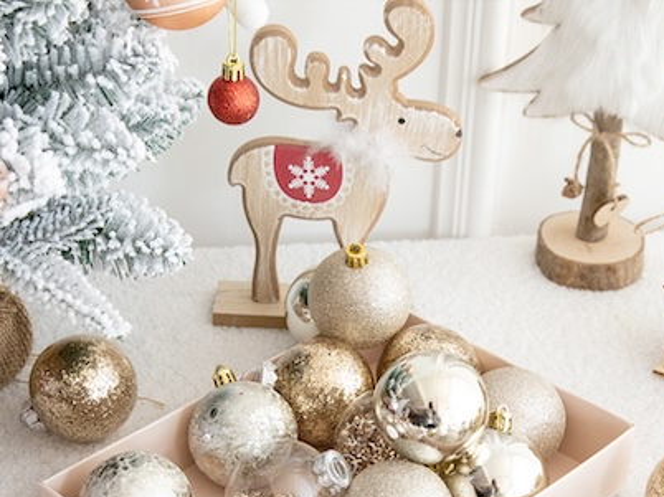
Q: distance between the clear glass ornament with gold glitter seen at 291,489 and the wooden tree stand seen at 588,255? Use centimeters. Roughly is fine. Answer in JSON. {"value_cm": 34}
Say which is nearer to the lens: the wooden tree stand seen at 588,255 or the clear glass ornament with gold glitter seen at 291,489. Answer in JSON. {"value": "clear glass ornament with gold glitter"}
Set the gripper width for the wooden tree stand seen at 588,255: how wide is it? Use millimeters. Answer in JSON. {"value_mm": 67}
